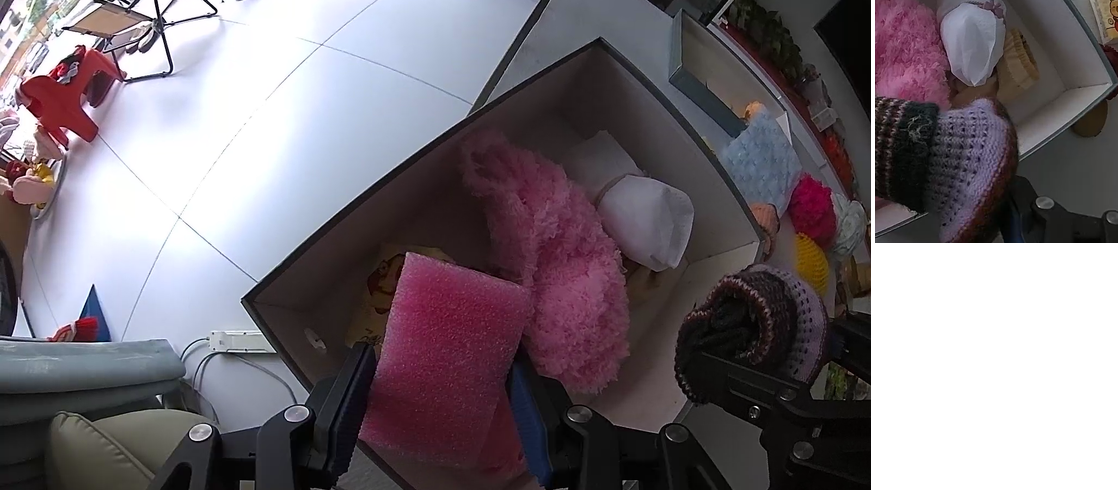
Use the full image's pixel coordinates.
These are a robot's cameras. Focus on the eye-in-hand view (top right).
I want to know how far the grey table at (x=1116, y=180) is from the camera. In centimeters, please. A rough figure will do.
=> 28 cm
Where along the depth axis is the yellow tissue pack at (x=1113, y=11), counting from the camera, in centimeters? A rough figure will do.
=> 25 cm
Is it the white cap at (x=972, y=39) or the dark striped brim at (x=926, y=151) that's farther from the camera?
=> The white cap
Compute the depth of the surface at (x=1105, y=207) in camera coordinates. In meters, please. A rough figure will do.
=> 0.28 m
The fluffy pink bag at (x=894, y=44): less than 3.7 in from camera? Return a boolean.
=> False
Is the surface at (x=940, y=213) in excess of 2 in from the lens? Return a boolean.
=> True
